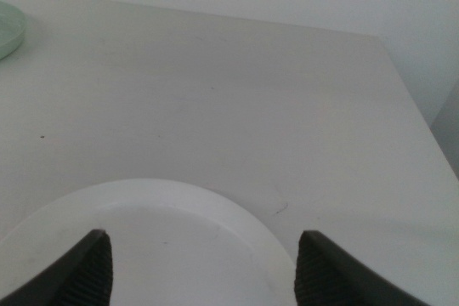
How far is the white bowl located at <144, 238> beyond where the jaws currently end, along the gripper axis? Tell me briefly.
Approx. 117 mm.
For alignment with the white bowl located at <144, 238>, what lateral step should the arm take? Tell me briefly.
Roughly 35 mm left.
